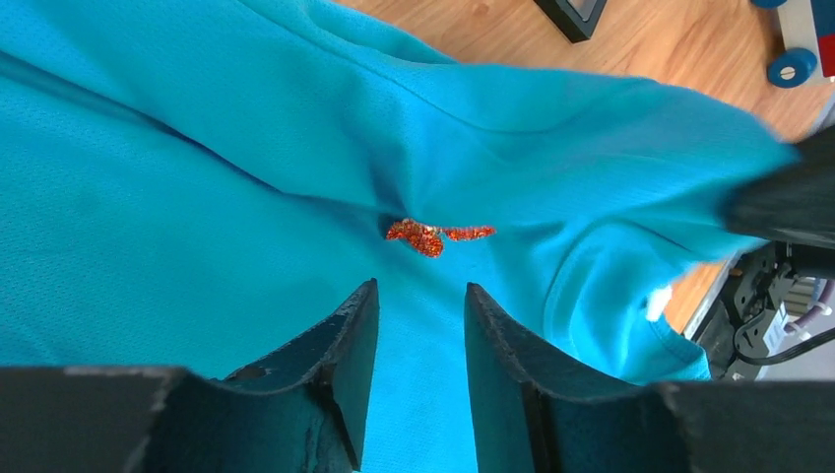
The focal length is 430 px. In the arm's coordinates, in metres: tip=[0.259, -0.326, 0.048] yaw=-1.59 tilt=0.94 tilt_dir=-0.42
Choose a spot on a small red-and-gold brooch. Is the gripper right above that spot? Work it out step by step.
Small red-and-gold brooch: at (430, 240)
Spot straight below the gripper: (381, 277)
Gap right in the image ≈ 0.018 m
Gap up in the image ≈ 0.016 m
Image right, in the arm's axes = (cos(yaw), sin(yaw)) = (cos(-1.59), sin(-1.59)) = (-0.019, -1.000)
Image up, in the arm's axes = (-sin(yaw), cos(yaw)) = (1.000, -0.019)
Move = gap right × image right + gap up × image up = 0.018 × (-0.019, -1.000) + 0.016 × (1.000, -0.019) = (0.016, -0.018) m
Goal = tip + move = (0.259, -0.326) + (0.016, -0.018) = (0.275, -0.344) m
Length of the move = √(0.016² + (-0.018)²) = 0.024 m
Lined up (within 0.02 m)? 0.024 ≥ 0.02, so no
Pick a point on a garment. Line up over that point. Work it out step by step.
Garment: at (227, 128)
Spot straight below the gripper: (381, 277)
Gap right in the image ≈ -0.061 m
Gap up in the image ≈ 0.053 m
Image right, in the arm's axes = (cos(yaw), sin(yaw)) = (cos(-1.59), sin(-1.59)) = (-0.019, -1.000)
Image up, in the arm's axes = (-sin(yaw), cos(yaw)) = (1.000, -0.019)
Move = gap right × image right + gap up × image up = -0.061 × (-0.019, -1.000) + 0.053 × (1.000, -0.019) = (0.054, 0.060) m
Goal = tip + move = (0.259, -0.326) + (0.054, 0.060) = (0.313, -0.266) m
Length of the move = √(0.054² + 0.060²) = 0.081 m
Lined up before the move (within 0.02 m)? 0.081 ≥ 0.02, so no
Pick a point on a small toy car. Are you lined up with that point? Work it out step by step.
Small toy car: at (804, 64)
Spot straight below the gripper: (381, 277)
Gap right in the image ≈ 0.330 m
Gap up in the image ≈ 0.144 m
Image right, in the arm's axes = (cos(yaw), sin(yaw)) = (cos(-1.59), sin(-1.59)) = (-0.019, -1.000)
Image up, in the arm's axes = (-sin(yaw), cos(yaw)) = (1.000, -0.019)
Move = gap right × image right + gap up × image up = 0.330 × (-0.019, -1.000) + 0.144 × (1.000, -0.019) = (0.138, -0.333) m
Goal = tip + move = (0.259, -0.326) + (0.138, -0.333) = (0.397, -0.659) m
Length of the move = √(0.138² + (-0.333)²) = 0.360 m
Lined up (within 0.02 m)? 0.360 ≥ 0.02, so no
